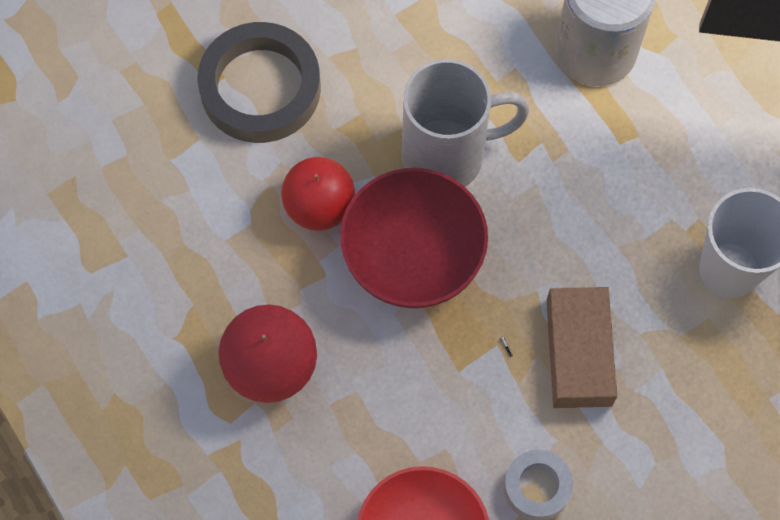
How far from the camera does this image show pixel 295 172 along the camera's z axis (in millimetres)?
1300

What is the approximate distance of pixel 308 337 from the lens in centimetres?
124.5

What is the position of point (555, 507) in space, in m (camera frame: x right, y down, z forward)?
(0.131, 0.196, 1.236)

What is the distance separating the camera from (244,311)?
1253mm

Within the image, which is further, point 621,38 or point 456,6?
point 456,6

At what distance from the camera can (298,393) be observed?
1287 millimetres

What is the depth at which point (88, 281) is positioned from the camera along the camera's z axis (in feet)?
4.333

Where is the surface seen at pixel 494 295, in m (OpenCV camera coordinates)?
(0.088, 0.030, 1.318)

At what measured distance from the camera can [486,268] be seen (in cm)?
132.6

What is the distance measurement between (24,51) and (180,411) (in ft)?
1.201

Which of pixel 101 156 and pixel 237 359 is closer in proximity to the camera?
pixel 237 359

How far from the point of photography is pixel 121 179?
1.354m

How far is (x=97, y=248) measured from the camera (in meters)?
1.331

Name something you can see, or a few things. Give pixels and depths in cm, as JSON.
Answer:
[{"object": "mug", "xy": [452, 111], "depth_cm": 135.2}, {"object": "bowl", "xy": [413, 237], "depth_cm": 133.1}]

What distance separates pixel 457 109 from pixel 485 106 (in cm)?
6.9

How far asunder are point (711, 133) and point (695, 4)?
0.423 ft

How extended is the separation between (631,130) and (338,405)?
0.357 meters
